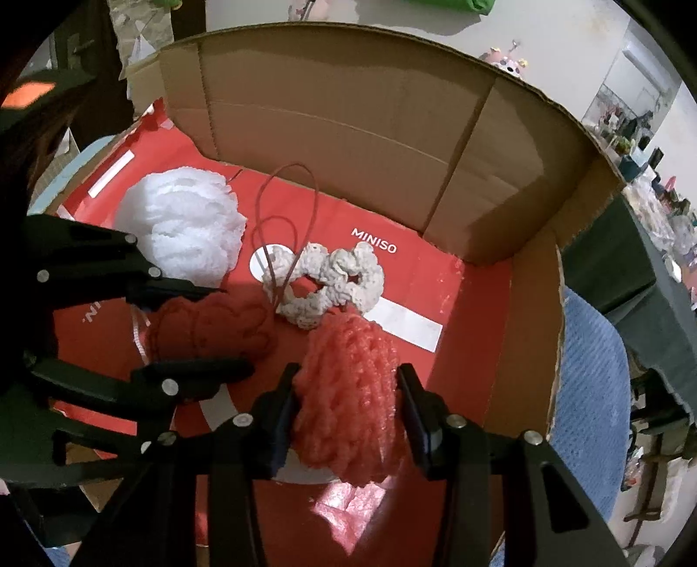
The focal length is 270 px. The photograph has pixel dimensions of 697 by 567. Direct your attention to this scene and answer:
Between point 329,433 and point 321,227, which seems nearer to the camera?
point 329,433

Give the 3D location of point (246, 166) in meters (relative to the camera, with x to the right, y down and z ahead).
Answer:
(-0.096, -0.128, 0.214)

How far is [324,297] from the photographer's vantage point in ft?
0.505

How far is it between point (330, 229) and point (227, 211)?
8.0cm

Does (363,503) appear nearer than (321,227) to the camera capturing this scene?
Yes

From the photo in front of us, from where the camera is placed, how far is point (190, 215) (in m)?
0.117

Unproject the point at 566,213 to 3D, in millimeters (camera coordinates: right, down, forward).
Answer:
(125, -52, 110)

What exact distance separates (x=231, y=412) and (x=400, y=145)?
0.187 meters

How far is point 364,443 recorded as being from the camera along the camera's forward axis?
0.252 ft

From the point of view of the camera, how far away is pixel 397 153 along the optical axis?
0.149m

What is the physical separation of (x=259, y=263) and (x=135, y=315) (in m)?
0.092

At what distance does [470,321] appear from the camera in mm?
166

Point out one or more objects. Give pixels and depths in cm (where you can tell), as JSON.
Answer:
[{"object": "box walls", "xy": [392, 131], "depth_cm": 13.8}, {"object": "dark red plush", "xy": [214, 327], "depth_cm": 11.4}, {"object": "coral foam-net ball", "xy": [351, 393]}]

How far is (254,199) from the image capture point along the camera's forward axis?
19.9 cm

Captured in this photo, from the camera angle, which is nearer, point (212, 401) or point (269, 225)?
point (212, 401)

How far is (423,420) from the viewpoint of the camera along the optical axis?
0.076 metres

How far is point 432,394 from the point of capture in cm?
9.3

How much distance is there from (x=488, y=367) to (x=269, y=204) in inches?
7.68
